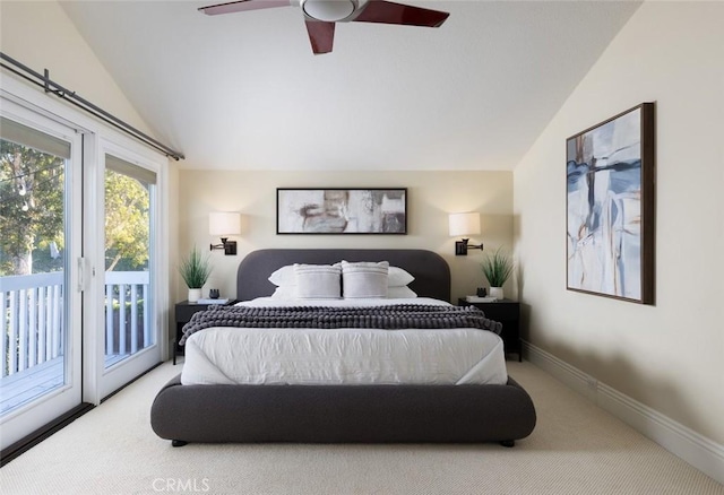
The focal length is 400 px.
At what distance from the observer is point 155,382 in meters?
3.42

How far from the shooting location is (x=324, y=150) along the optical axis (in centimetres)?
419

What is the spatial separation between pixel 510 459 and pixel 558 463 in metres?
0.24

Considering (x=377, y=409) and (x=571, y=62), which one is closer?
(x=377, y=409)

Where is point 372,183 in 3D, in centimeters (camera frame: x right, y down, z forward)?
(12, -73, 454)

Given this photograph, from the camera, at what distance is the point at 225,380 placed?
7.54 feet

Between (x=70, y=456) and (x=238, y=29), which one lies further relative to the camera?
(x=238, y=29)

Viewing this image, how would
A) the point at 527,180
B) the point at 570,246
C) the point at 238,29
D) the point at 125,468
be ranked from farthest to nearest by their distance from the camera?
the point at 527,180, the point at 570,246, the point at 238,29, the point at 125,468

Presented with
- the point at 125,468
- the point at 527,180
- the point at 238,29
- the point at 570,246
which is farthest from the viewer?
the point at 527,180

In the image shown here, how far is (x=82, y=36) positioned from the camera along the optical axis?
2811 millimetres

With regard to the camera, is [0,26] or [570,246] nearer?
[0,26]

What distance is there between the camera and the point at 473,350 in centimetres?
236

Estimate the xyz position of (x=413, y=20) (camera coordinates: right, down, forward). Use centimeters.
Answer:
(26, -116, 204)

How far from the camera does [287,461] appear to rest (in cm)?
214

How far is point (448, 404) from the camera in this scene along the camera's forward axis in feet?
7.29

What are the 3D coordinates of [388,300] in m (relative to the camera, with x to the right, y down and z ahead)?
(0.25, 0.49, 3.70)

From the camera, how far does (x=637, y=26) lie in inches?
102

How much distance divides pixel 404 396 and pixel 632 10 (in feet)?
9.39

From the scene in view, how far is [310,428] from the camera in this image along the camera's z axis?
2.22 meters

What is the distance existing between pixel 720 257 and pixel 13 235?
383 cm

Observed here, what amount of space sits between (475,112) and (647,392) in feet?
8.29

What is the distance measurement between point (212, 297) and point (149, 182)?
50.5 inches

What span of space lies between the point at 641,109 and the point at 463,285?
2523mm
